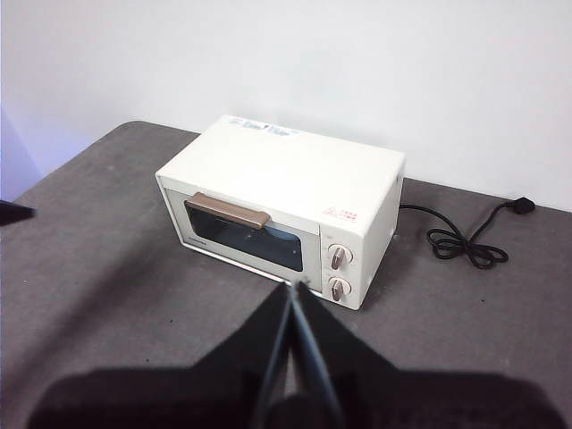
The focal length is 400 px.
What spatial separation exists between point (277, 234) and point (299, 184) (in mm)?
84

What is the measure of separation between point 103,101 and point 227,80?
0.486 meters

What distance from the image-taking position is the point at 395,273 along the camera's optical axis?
736 mm

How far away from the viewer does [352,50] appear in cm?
78.7

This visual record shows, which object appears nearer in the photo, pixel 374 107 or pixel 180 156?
pixel 180 156

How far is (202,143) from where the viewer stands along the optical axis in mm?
721

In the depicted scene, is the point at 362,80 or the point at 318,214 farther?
the point at 362,80

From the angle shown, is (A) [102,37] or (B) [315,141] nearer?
(B) [315,141]

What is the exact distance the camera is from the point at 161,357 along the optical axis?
2.105ft

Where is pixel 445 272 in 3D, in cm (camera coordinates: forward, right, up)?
(73.3, 27.6, -10.7)

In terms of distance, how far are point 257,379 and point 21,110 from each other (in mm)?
1730

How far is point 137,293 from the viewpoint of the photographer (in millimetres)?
738

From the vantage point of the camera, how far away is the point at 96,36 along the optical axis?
105.4 cm

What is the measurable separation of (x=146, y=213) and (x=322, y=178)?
46.7 centimetres

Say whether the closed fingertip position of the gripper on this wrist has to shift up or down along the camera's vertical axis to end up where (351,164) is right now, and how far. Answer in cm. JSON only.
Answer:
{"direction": "up", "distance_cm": 10.5}

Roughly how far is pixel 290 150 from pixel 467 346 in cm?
42.0

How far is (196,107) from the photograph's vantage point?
1073mm

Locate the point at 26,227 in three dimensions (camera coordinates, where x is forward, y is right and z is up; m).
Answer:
(0.886, -0.584, -0.031)

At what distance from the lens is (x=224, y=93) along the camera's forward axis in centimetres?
99.8

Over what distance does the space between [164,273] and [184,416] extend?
2.485 ft

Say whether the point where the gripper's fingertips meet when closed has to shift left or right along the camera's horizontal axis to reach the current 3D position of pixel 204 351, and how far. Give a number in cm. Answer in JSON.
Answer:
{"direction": "left", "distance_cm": 14.2}

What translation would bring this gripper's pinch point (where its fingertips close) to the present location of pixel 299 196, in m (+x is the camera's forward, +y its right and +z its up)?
(0.463, 0.010, 0.051)

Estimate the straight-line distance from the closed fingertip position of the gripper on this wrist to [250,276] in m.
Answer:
0.627

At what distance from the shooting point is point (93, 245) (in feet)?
2.739

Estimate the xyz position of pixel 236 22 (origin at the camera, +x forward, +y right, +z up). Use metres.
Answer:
(0.853, -0.120, 0.402)

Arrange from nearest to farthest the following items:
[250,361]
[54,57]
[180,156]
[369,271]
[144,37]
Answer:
[250,361]
[369,271]
[180,156]
[144,37]
[54,57]

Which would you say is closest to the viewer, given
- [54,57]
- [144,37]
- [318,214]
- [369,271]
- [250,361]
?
[250,361]
